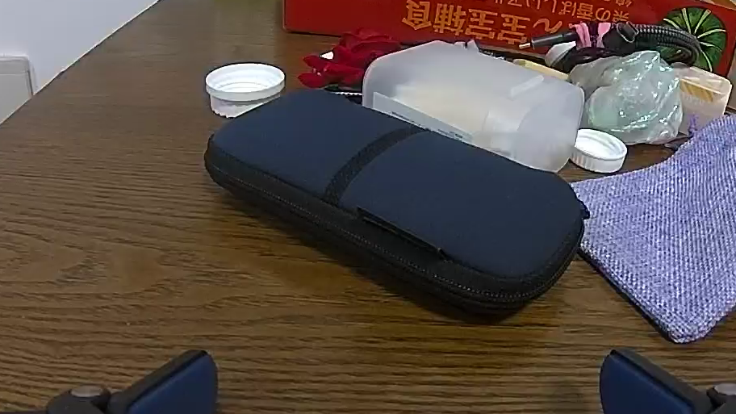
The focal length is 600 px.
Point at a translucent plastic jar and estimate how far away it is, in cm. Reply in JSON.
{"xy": [481, 102], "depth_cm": 24.2}
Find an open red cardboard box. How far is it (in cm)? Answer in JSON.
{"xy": [497, 6], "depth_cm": 38.8}
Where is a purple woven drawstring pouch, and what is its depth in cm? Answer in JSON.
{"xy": [707, 215], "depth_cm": 23.1}
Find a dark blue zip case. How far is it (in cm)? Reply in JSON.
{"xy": [408, 207], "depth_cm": 19.3}
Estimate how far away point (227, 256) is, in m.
0.207
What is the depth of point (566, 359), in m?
0.180
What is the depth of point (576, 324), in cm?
19.4
